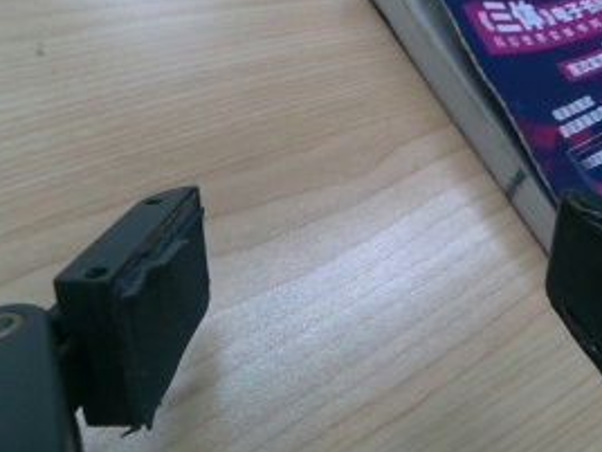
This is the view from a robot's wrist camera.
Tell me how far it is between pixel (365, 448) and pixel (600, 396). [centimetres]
6.8

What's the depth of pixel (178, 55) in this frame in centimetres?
17.5

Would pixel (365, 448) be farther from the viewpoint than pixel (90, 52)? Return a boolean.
false

